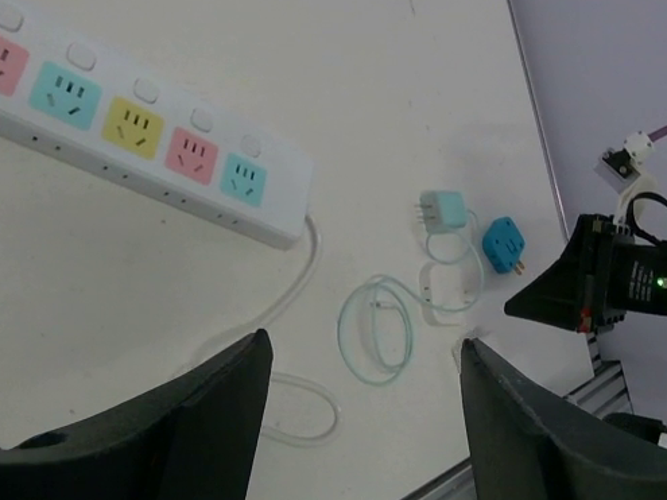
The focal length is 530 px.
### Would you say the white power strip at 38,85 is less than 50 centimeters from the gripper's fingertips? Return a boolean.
True

